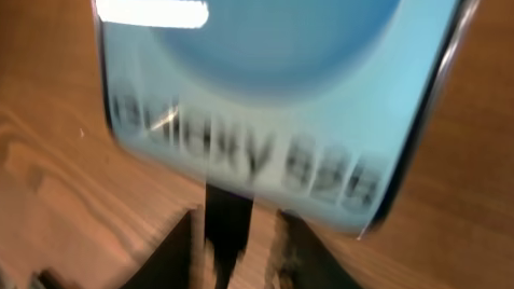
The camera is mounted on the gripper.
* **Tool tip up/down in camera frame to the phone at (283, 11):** Up.
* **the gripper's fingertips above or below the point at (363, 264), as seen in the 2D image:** Above.
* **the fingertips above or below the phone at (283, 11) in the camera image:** Below.
